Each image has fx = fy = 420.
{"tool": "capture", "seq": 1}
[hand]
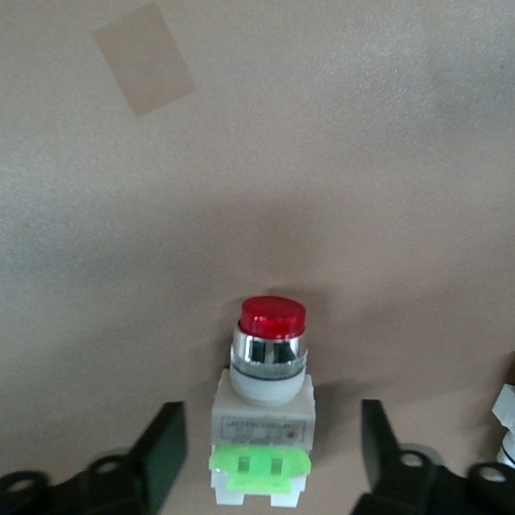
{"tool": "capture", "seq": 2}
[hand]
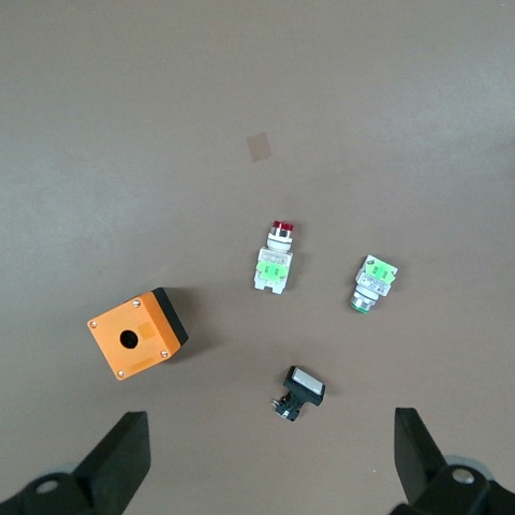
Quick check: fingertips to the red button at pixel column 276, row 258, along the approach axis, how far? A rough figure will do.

The gripper's remaining advance to be level with the red button at pixel column 276, row 258 is 32 centimeters.

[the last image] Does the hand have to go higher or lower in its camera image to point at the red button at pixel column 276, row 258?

As shown by the wrist cam, the gripper reaches the red button at pixel column 276, row 258 in aim by moving up.

